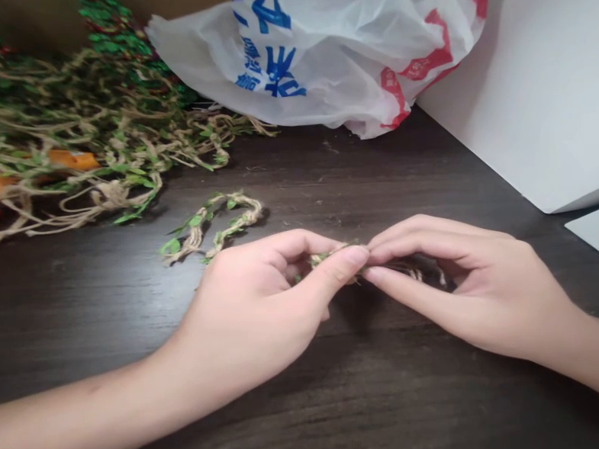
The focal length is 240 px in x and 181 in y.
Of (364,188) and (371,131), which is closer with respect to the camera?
(364,188)

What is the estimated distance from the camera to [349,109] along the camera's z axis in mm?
274

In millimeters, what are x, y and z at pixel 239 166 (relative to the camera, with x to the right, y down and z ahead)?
(-67, -88, 291)

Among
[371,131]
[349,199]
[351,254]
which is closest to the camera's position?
[351,254]

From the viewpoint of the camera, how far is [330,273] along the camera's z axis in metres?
0.14

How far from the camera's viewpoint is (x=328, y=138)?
0.32 metres

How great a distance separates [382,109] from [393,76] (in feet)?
0.18

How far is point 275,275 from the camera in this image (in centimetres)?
13.4

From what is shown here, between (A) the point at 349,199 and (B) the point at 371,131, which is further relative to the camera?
(B) the point at 371,131

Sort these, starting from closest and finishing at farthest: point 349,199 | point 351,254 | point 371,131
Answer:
point 351,254 < point 349,199 < point 371,131

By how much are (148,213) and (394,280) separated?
236 mm

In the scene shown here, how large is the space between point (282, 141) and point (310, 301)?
276mm

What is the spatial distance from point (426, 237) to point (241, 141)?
281mm

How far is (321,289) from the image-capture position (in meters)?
0.13

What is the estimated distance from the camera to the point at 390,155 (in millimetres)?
297

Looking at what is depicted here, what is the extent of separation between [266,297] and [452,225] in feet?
0.41

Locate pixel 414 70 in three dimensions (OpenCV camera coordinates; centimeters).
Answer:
(11.8, -20.6, 23.3)

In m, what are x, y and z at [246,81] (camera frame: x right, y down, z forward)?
(-0.051, -0.187, 0.250)

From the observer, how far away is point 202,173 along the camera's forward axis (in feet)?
0.94

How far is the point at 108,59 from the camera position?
0.983 feet

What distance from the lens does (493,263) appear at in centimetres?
11.0

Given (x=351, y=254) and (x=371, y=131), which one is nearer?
(x=351, y=254)

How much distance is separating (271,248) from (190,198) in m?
0.17
